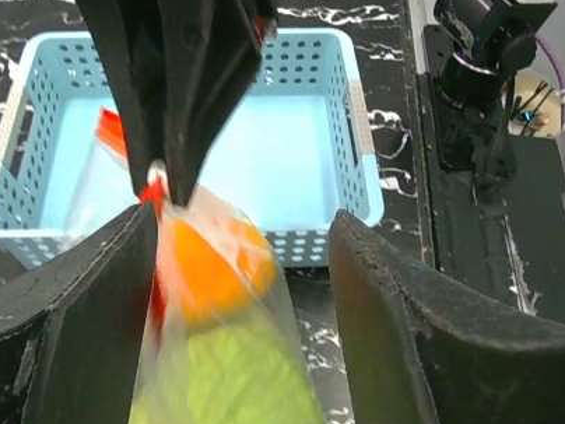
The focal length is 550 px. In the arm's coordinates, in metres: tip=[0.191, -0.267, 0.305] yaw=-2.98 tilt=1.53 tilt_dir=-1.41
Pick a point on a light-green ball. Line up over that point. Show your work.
Light-green ball: pixel (225, 414)
Spot straight below the gripper: (237, 372)
Offset right in the image ≈ -0.005 m
Offset up in the image ≈ -0.018 m
Image right, in the arm's axes = (cos(yaw), sin(yaw)) = (cos(-2.98), sin(-2.98)) = (-0.987, -0.161)
Image up, in the arm's axes = (-sin(yaw), cos(yaw)) = (0.161, -0.987)
Move = offset right × image right + offset up × image up = -0.005 × (-0.987, -0.161) + (-0.018) × (0.161, -0.987) = (0.002, 0.019) m
Goal = tip + move = (0.191, -0.267) + (0.002, 0.019) = (0.193, -0.248) m
Length of the move = √(0.002² + 0.019²) = 0.019 m
Already lined up (within 0.02 m)? 0.019 < 0.02, so yes
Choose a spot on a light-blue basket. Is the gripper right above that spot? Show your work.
Light-blue basket: pixel (291, 160)
Spot straight below the gripper: (237, 372)
Offset right in the image ≈ 0.048 m
Offset up in the image ≈ 0.236 m
Image right, in the arm's axes = (cos(yaw), sin(yaw)) = (cos(-2.98), sin(-2.98)) = (-0.987, -0.161)
Image up, in the arm's axes = (-sin(yaw), cos(yaw)) = (0.161, -0.987)
Move = offset right × image right + offset up × image up = 0.048 × (-0.987, -0.161) + 0.236 × (0.161, -0.987) = (-0.009, -0.241) m
Goal = tip + move = (0.191, -0.267) + (-0.009, -0.241) = (0.182, -0.508) m
Length of the move = √((-0.009)² + (-0.241)²) = 0.241 m
Lined up (within 0.02 m)? 0.241 ≥ 0.02, so no
